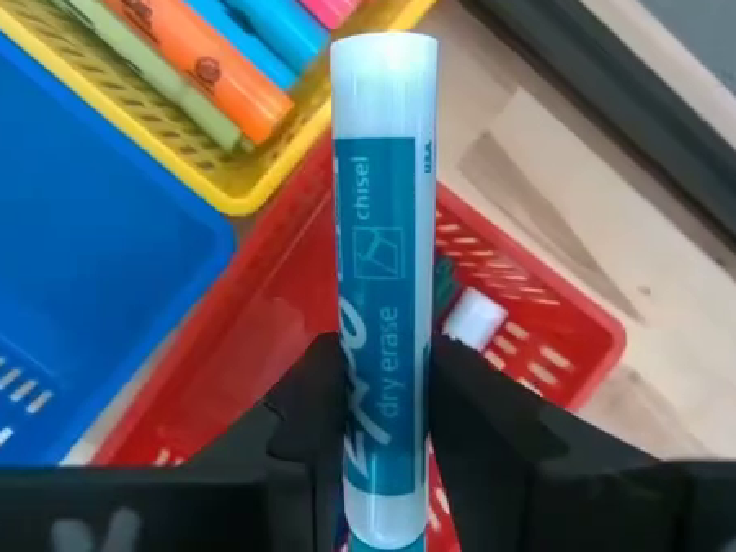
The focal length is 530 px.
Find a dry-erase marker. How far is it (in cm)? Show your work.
Location: (152, 7)
Opposite edges: (162, 54), (196, 16)
Apparent size = sqrt((196 - 162)^2 + (54 - 16)^2) = 51 px
Actual size ≈ 1.6 cm
Distance = focal length * actual size / apparent size = 530 * 1.6 / 51 = 16.6 cm
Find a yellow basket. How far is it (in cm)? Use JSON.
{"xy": [235, 178], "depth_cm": 16.0}
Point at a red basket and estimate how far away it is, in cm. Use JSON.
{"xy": [268, 307], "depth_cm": 20.9}
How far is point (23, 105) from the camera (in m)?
0.191
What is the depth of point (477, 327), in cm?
19.9
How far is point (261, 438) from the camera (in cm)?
6.4
